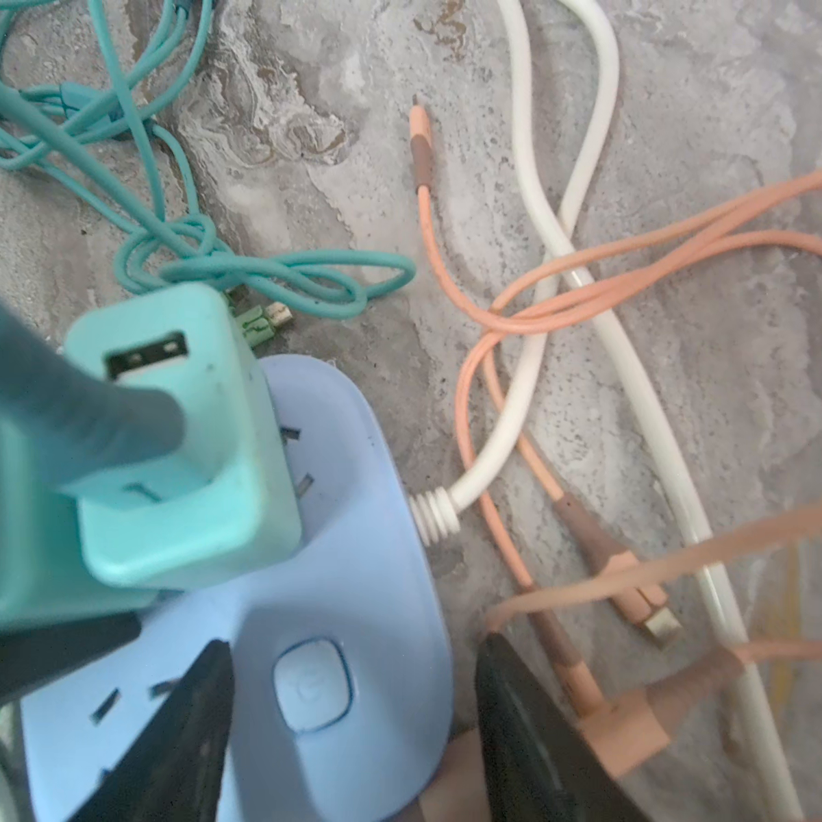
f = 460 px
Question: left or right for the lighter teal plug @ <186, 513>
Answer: Left.

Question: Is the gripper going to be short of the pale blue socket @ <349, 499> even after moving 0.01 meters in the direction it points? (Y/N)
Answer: Y.

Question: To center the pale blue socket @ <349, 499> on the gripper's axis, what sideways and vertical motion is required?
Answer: 0.001 meters to the right, then 0.022 meters up.

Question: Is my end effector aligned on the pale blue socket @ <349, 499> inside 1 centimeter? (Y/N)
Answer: N.

